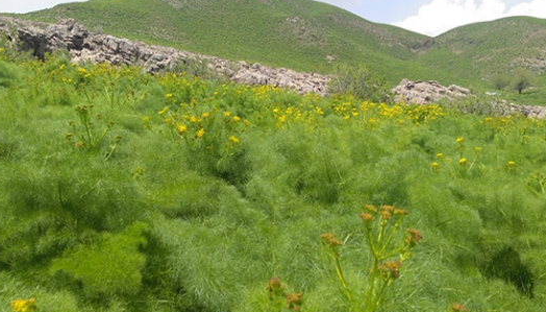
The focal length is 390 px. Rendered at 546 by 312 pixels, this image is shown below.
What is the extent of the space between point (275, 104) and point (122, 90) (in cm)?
380

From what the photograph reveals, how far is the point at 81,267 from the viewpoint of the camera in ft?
7.94

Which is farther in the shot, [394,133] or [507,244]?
[394,133]

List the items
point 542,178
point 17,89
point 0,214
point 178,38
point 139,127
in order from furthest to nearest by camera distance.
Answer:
1. point 178,38
2. point 17,89
3. point 139,127
4. point 542,178
5. point 0,214

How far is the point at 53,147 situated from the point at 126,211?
3.49ft

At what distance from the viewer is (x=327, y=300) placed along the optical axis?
7.41 feet

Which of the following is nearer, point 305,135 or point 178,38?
point 305,135

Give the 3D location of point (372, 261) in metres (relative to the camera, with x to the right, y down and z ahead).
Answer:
(0.68, 0.72, 2.72)

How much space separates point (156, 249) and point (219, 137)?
193cm

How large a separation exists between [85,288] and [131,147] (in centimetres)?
227

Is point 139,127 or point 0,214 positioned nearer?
point 0,214

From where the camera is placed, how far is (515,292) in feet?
10.2

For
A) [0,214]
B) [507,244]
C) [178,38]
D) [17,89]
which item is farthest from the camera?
[178,38]

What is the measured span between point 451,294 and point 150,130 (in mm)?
4003

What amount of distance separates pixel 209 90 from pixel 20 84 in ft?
14.2

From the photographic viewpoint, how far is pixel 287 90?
1277cm

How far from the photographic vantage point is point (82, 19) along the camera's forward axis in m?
58.8

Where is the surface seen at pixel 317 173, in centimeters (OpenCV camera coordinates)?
(47, 19, 421)

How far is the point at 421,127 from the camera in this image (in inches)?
325

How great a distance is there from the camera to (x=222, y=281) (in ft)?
8.58

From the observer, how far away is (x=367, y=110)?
32.8 ft

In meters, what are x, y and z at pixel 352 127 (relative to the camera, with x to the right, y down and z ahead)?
(1.36, -0.49, 6.70)

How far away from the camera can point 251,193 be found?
12.3 feet
